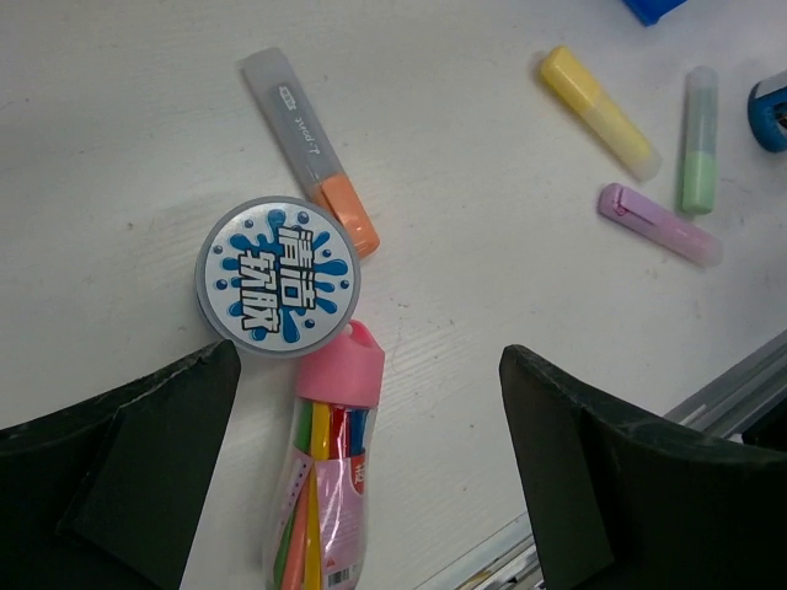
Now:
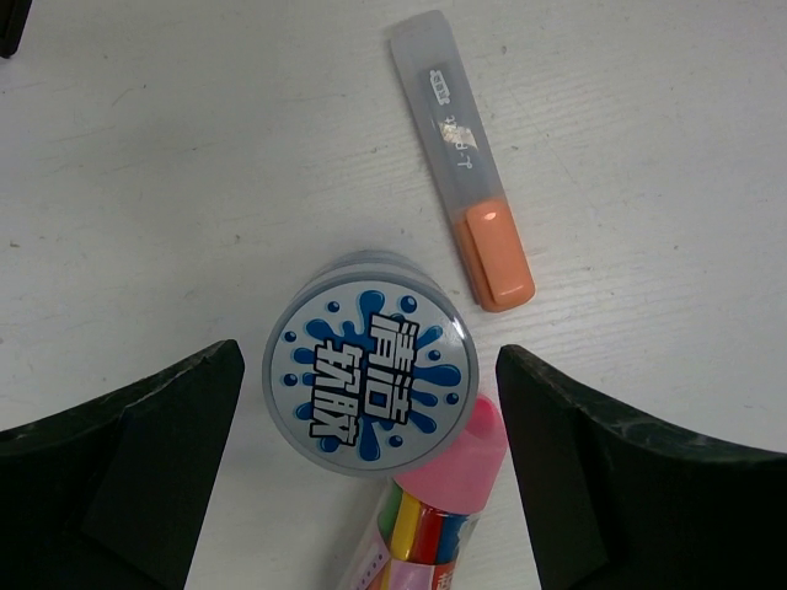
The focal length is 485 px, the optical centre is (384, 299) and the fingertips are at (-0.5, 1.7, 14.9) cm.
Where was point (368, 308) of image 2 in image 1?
[275, 222]
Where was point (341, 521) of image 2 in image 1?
[258, 472]
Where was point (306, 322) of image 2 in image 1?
[229, 237]
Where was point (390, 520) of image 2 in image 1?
[307, 432]
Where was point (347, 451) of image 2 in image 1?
[274, 338]
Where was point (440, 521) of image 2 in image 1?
[348, 417]
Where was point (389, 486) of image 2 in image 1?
[300, 406]
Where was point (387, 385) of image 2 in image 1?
[297, 280]
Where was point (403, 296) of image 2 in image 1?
[299, 212]
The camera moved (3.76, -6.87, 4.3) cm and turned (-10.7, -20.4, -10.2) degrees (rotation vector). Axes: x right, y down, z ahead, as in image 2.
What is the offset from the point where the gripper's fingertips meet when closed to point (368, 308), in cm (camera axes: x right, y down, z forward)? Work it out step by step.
Match in image 1: (275, 222)
Lens distortion: small
With the camera's turn undone = (275, 222) rotated by (10.7, 20.4, 10.2) degrees = (473, 123)
Shift in y = 123 - 308 = -185 px
Pixels from centre = 123 - 299 = -176 px
Depth = (focal length · move down - pixels from centre · move ahead) / shift = (485 · (-6.87) - (-176) · 4.3) / (-185) = (-3331.95 - (-756.8)) / (-185) = -2575.15 / (-185) = 13.9 cm
Right of the camera = (x - centre x) · depth / focal length = (368 - 384) · 13.9 / 485 = -0.5 cm
Down from the camera = (y - centre y) · depth / focal length = (308 - 299) · 13.9 / 485 = 0.3 cm
From the fingertips = (right, down, depth) - fingertips = (-0.5, 0.3, 13.9) - (-0.5, 1.7, 14.9) = (0.0, -1.4, -1.0) cm
Between the fingers? maybe
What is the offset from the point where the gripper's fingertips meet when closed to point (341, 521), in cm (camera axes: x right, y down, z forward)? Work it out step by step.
Match in image 1: (258, 472)
Lens distortion: small
With the camera's turn undone = (258, 472) rotated by (10.7, 20.4, 10.2) degrees = (416, 363)
Shift in y = 363 - 521 = -158 px
Pixels from centre = 363 - 299 = 64 px
Depth = (focal length · move down - pixels from centre · move ahead) / shift = (485 · (-6.87) - 64 · 4.3) / (-158) = (-3331.95 - 275.2) / (-158) = -3607.15 / (-158) = 22.8 cm
Right of the camera = (x - centre x) · depth / focal length = (341 - 384) · 22.8 / 485 = -2.0 cm
Down from the camera = (y - centre y) · depth / focal length = (521 - 299) · 22.8 / 485 = 10.4 cm
From the fingertips = (right, down, depth) - fingertips = (-2.0, 10.4, 22.8) - (-0.5, 1.7, 14.9) = (-1.5, 8.7, 7.9) cm
Between the fingers? no
